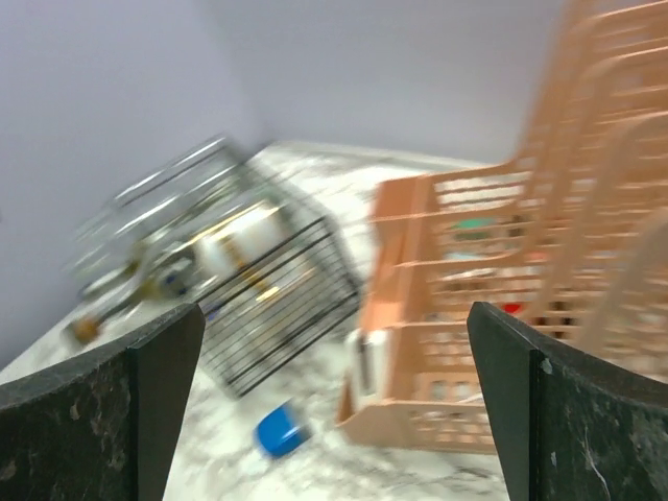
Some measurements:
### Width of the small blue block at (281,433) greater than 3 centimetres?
Yes.

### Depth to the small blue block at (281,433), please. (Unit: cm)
45.9 centimetres.

